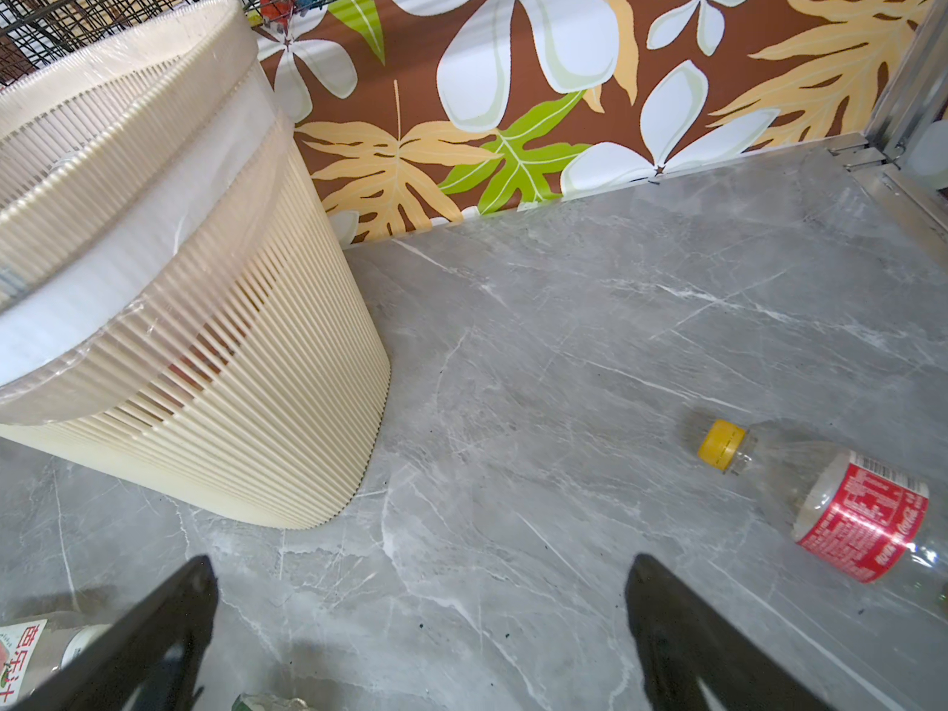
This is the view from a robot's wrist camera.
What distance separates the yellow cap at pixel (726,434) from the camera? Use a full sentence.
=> Seen from the camera, the yellow cap at pixel (726,434) lies at a depth of 0.268 metres.
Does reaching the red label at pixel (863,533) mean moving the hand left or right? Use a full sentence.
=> The side of the gripper that the red label at pixel (863,533) is on is the right.
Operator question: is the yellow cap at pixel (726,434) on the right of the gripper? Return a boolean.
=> true
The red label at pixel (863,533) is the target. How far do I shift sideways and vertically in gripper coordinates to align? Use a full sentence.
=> The sideways and vertical offset from the gripper's axis to the red label at pixel (863,533) is 0.234 metres to the right and 0.090 metres down.
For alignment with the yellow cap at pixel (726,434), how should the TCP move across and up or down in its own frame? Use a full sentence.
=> The in-plane displacement from the gripper axis to the yellow cap at pixel (726,434) amounts to 0.203 metres to the right and 0.081 metres down.
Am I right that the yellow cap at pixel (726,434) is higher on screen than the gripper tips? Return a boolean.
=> True.
